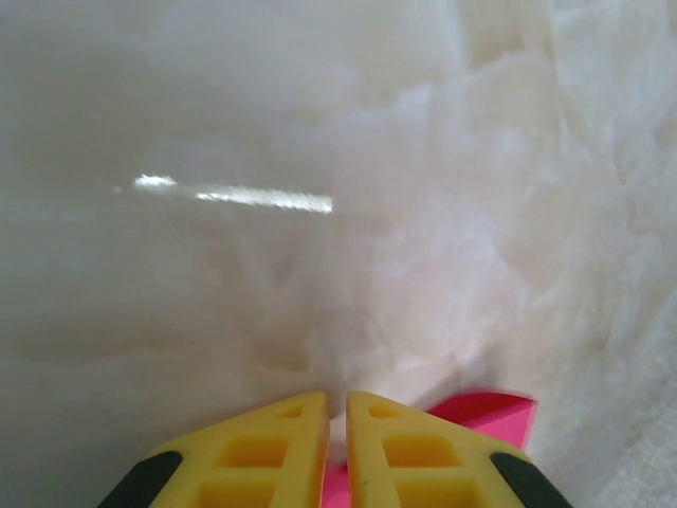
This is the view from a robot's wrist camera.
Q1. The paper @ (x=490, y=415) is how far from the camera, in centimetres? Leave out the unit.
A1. 11.0

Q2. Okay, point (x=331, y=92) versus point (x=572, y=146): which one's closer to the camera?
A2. point (x=331, y=92)

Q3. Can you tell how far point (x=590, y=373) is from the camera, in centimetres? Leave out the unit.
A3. 17.5

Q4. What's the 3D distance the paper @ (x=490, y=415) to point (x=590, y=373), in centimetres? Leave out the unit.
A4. 9.4

